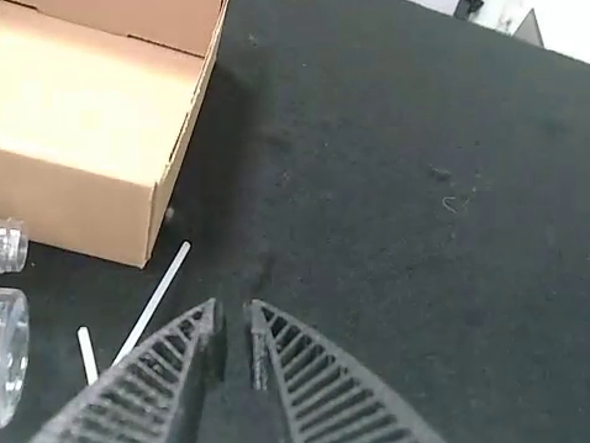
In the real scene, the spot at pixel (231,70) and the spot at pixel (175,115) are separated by 4.7 cm, point to point.
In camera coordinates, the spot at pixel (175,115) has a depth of 27.1 cm.
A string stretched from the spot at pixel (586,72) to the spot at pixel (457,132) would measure 14.0 cm.
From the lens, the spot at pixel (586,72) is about 39.2 cm away.
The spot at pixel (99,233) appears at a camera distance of 20.3 cm.
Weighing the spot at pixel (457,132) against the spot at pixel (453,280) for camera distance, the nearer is the spot at pixel (453,280).
